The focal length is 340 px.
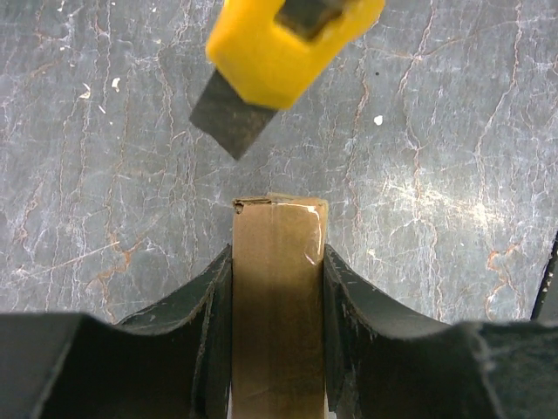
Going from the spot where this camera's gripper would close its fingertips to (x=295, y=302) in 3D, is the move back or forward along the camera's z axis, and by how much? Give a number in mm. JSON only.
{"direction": "back", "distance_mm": 32}

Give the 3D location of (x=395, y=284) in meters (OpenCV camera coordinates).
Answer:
(0.081, 0.054, 0.249)

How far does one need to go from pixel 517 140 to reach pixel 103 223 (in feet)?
1.04

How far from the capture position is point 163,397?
58mm

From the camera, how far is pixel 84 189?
0.26 meters

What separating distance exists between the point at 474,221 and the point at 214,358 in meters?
0.23

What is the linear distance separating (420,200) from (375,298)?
0.596 feet

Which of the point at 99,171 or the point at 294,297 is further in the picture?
the point at 99,171

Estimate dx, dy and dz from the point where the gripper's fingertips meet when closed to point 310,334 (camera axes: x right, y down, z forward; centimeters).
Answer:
(1.1, 2.3, -3.3)

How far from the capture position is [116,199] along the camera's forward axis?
258 millimetres

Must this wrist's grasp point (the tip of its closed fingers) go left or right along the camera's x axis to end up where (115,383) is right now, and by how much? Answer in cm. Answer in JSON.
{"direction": "left", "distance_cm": 1.9}

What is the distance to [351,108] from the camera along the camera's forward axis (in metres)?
0.26

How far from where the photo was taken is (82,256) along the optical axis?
25.6 cm

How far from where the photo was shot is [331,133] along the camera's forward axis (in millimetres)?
255

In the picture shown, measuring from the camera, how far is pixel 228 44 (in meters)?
0.06

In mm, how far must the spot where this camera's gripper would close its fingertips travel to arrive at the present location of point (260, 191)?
112

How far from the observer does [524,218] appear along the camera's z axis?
9.76 inches

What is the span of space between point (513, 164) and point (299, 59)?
0.25 metres

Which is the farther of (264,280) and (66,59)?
(66,59)

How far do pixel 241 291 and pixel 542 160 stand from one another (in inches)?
9.93

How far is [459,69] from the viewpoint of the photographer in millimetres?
254

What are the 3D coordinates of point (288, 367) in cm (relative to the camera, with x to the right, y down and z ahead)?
(0.1, 5.3, 11.5)

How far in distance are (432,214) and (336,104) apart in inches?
4.27

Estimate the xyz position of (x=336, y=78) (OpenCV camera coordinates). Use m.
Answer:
(0.040, -0.100, 0.257)

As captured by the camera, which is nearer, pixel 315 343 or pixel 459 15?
pixel 315 343
